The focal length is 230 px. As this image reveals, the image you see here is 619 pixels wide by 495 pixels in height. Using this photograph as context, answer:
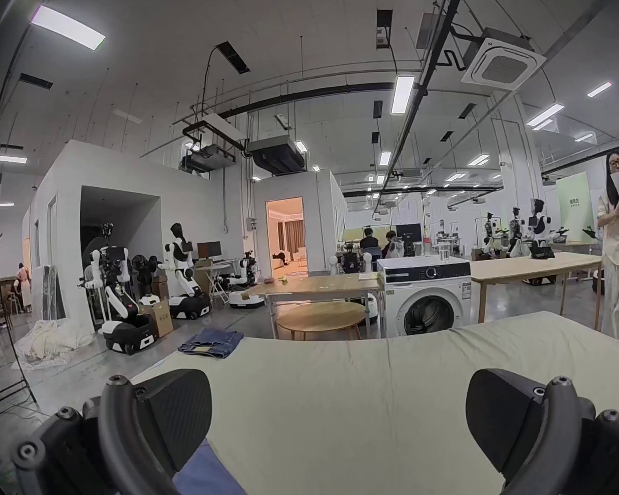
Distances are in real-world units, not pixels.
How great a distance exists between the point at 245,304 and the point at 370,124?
7099mm

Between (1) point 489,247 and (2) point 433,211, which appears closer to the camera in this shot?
(1) point 489,247

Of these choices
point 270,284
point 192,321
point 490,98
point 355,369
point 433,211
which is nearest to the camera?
point 355,369

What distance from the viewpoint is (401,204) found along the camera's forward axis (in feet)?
25.104

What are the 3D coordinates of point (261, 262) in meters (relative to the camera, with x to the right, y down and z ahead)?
(-1.444, 0.440, 6.754)

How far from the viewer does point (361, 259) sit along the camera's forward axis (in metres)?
2.838

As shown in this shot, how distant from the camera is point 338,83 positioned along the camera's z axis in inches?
184.39

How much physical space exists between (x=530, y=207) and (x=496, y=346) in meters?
6.402

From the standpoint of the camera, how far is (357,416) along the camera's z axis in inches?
18.78

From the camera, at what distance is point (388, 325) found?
1329mm

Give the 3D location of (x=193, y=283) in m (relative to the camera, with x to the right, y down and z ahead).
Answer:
(-1.923, 0.561, 3.479)

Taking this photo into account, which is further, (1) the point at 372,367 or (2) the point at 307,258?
(2) the point at 307,258

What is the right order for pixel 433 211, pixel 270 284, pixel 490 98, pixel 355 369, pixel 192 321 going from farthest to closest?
pixel 433 211 → pixel 490 98 → pixel 192 321 → pixel 270 284 → pixel 355 369

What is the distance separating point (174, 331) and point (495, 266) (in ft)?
12.220

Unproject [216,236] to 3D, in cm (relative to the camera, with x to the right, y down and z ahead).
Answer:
(-254.3, -30.4, 592.7)

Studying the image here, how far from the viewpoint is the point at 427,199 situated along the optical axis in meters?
7.225

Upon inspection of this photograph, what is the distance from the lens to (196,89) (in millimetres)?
4547

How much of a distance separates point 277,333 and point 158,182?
4.417m

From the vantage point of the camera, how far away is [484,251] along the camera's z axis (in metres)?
5.030

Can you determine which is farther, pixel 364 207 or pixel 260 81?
pixel 364 207

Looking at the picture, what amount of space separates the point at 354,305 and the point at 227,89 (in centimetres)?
604.0

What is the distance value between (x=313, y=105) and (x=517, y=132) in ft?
20.157

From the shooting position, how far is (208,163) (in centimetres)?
542.3
